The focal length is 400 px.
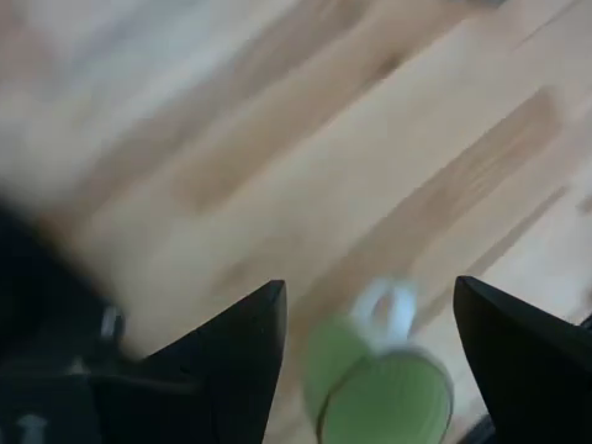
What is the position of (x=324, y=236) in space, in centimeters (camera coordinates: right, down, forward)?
(2.4, 1.1, 32.2)

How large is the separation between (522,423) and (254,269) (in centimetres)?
25.4

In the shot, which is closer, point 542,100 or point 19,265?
point 19,265

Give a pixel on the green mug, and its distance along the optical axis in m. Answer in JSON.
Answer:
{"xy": [382, 385], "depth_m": 0.238}

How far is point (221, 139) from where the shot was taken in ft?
0.954

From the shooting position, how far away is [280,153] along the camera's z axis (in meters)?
0.302

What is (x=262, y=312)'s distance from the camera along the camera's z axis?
3.28 inches

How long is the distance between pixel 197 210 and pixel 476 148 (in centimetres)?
24.0

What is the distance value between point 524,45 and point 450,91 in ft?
0.276

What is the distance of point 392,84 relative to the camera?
312 millimetres

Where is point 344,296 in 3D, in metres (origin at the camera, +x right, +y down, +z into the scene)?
(0.042, 0.063, 0.337)

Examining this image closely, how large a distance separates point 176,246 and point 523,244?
31.6cm

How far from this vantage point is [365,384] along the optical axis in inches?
9.21

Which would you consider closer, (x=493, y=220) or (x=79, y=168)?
(x=79, y=168)

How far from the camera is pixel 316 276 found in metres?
0.327

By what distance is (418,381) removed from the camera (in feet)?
0.806

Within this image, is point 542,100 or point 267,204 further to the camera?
point 542,100

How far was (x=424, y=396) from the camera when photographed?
0.247 m
